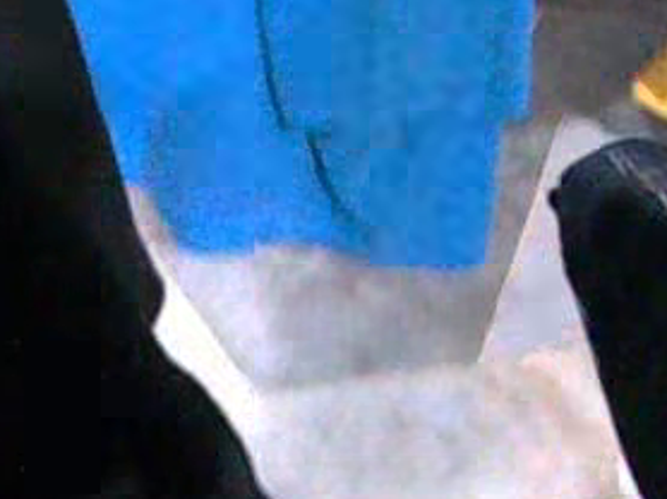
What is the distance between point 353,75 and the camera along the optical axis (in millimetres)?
682

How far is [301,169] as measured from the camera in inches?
30.26

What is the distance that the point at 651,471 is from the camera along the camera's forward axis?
0.090 metres

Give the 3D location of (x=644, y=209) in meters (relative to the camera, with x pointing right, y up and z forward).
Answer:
(0.027, 0.004, 0.090)

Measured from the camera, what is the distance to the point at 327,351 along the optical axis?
811 millimetres

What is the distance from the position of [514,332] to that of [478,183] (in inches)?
5.82

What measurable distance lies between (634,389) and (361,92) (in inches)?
24.14

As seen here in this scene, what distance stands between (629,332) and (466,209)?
0.693m

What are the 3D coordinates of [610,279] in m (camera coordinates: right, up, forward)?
(0.025, -0.003, 0.096)

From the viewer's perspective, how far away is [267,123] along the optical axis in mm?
731

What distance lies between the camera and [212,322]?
81.1cm

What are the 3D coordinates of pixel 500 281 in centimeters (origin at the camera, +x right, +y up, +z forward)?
(13.8, -2.6, 86.2)

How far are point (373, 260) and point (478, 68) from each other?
0.734 ft

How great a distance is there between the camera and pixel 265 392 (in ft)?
2.579

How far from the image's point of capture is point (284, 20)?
649mm

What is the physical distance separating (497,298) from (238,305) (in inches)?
8.57

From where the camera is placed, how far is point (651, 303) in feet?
0.294
